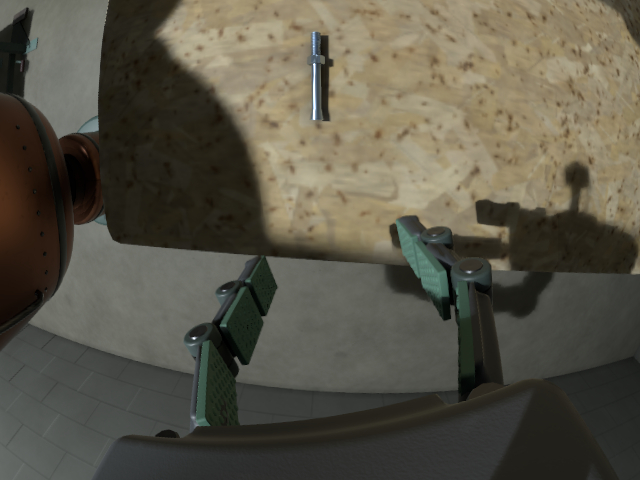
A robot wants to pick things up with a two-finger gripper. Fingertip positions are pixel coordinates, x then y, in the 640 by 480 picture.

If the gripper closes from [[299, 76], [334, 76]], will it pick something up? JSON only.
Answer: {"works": true}

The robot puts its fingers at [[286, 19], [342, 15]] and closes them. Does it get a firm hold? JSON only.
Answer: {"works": false, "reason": "misses"}

